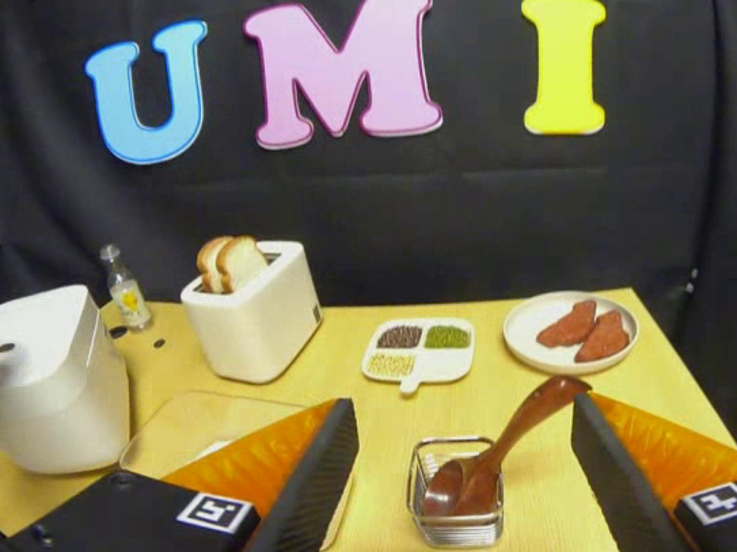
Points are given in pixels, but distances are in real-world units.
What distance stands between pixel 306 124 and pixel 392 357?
1.590 feet

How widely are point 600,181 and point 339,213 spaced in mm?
511

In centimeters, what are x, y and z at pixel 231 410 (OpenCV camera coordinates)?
(-19.3, 21.1, 55.4)

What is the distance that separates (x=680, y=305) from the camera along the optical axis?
832mm

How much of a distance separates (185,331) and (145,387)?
180 mm

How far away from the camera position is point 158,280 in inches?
36.60

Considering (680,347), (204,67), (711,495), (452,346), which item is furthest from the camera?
(680,347)

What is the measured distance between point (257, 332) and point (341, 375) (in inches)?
5.32

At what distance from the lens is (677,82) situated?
24.15 inches

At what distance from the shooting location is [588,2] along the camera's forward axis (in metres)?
0.57

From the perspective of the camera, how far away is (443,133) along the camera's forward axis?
72.7 cm

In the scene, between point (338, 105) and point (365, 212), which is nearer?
point (338, 105)

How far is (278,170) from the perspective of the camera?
79.1 cm

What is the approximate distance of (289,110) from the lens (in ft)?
2.42

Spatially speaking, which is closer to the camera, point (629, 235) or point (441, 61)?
point (441, 61)

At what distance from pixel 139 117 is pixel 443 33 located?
64.0 centimetres

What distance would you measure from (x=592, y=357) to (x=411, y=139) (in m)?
0.51

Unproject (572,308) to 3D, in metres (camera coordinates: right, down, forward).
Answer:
(0.313, 0.066, 0.625)

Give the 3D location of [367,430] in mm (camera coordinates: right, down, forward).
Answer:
(-9, 212, 496)

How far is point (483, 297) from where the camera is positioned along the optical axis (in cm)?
86.4

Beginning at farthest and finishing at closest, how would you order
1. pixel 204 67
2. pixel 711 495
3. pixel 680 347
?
pixel 680 347
pixel 204 67
pixel 711 495

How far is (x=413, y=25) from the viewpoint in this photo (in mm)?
642
